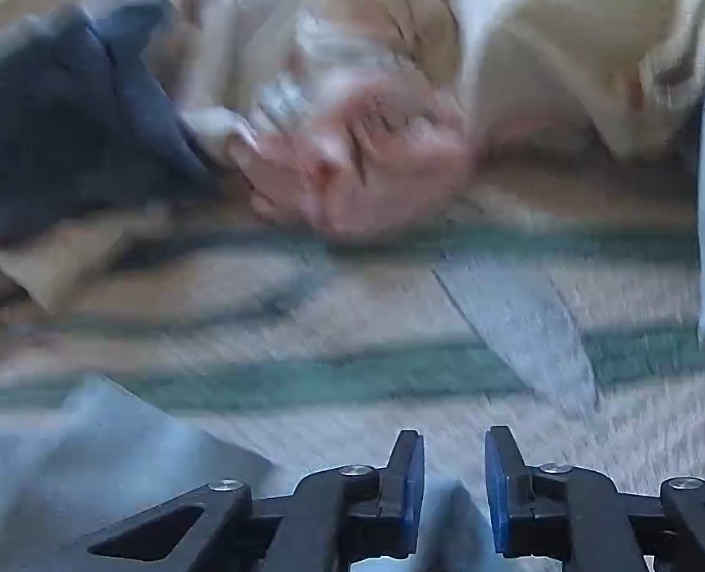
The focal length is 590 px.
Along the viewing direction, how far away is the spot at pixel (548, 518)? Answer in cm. 8.6 cm
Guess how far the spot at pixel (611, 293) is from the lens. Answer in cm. 19.2 cm
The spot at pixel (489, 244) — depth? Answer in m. 0.226 m
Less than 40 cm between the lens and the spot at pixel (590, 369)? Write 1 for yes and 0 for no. 1
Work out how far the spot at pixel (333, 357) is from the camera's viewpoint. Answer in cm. 22.1 cm
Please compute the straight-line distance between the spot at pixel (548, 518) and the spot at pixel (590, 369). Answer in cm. 10.5 cm
